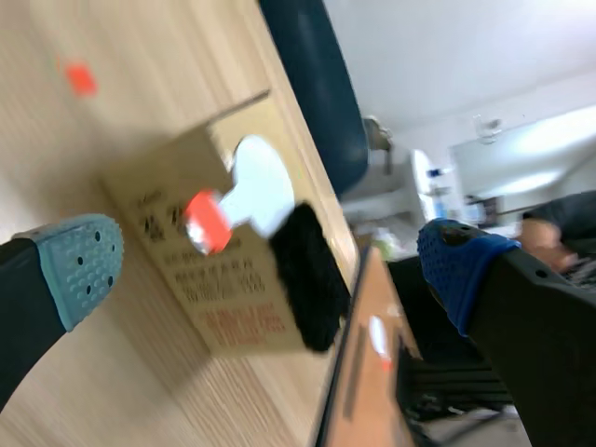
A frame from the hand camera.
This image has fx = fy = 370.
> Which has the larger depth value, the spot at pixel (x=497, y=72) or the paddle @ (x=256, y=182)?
The spot at pixel (x=497, y=72)
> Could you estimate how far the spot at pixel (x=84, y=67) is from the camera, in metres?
About 0.251 m
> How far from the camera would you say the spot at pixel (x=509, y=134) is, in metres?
About 2.621 m
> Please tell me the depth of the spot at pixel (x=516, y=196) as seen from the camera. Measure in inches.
About 124.1 in
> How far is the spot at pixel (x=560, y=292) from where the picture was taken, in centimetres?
About 6.6 cm
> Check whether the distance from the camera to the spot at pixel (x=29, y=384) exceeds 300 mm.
Nope
